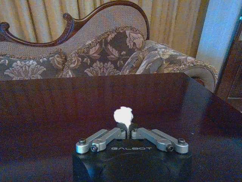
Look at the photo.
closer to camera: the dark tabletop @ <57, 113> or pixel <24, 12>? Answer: The dark tabletop @ <57, 113>.
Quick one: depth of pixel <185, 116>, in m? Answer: 0.272m.
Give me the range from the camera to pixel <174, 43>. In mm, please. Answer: 2181mm.
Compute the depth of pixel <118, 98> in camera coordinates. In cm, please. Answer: 32.6cm.
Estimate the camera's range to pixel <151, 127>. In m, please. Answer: 0.246m.
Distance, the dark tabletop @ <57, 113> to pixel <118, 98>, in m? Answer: 0.127m.
